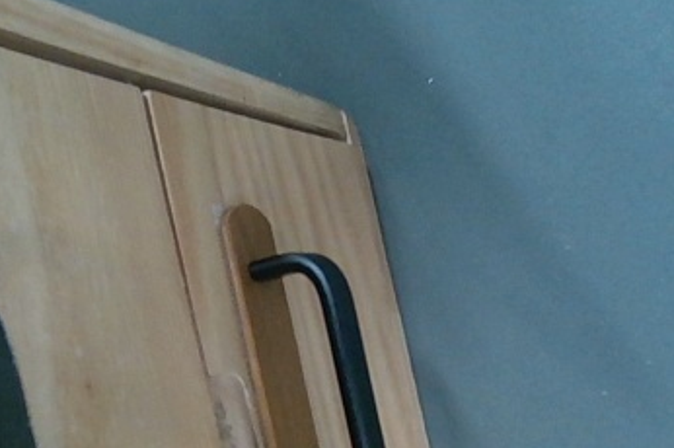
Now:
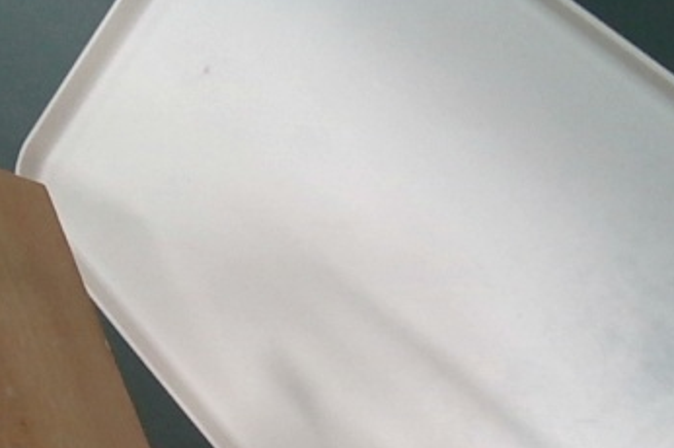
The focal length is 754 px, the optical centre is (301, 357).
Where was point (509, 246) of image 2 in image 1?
out of view
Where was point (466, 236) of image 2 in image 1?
out of view
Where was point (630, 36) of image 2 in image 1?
out of view
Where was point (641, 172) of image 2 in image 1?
out of view
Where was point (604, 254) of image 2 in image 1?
out of view
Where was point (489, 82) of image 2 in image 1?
out of view
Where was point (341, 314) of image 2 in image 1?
out of view
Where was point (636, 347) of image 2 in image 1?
out of view
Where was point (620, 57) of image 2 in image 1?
out of view
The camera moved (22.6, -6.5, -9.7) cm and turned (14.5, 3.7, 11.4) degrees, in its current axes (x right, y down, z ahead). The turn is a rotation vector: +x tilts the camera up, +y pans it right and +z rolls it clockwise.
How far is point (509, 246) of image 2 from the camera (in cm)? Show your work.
In image 1: out of view, so can't triangulate
Depth ≈ 34.5 cm
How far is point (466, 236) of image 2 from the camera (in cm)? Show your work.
In image 1: out of view, so can't triangulate
Depth ≈ 35.3 cm
